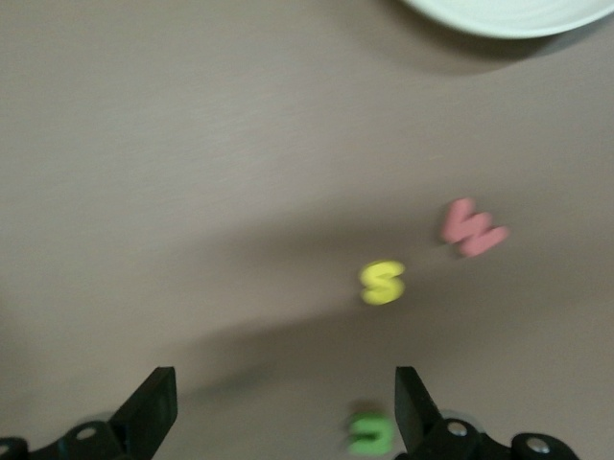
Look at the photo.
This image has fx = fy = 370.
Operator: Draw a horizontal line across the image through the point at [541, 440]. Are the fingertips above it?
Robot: yes
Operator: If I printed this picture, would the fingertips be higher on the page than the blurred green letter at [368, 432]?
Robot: yes
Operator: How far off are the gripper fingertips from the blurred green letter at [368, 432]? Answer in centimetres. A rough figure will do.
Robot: 10 centimeters
